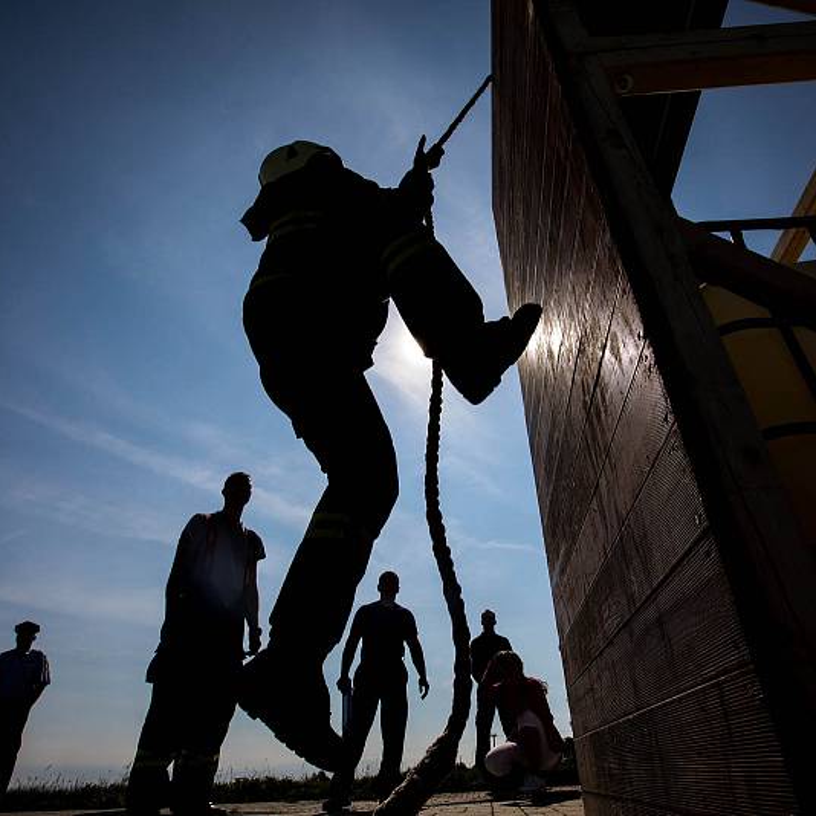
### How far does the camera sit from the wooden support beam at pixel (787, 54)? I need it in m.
About 1.831 m from the camera.

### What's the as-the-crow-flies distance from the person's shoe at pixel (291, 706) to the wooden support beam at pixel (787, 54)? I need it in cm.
Best guess: 213.7 cm.

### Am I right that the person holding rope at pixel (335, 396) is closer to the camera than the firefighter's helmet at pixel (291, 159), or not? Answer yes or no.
Yes

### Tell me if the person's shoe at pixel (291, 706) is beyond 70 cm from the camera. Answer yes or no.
Yes

